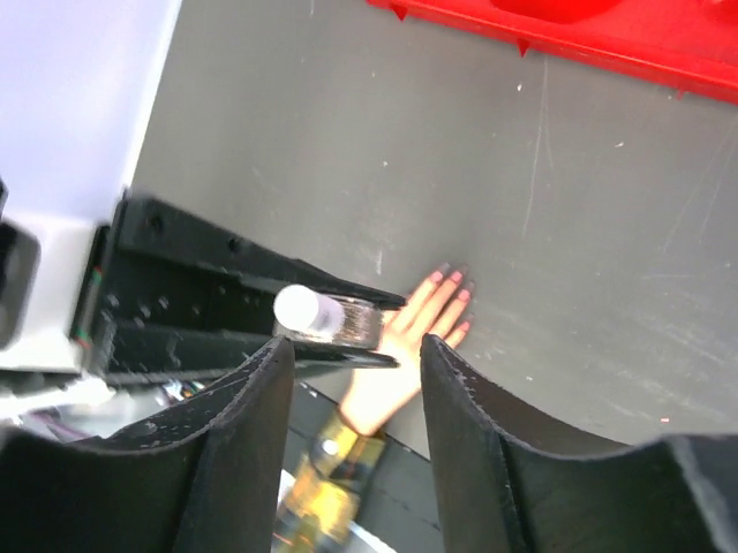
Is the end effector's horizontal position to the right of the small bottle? Yes
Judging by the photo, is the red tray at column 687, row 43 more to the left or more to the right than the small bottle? Right
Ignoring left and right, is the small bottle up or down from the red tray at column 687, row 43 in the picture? Down
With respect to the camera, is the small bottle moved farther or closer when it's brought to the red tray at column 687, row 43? Farther
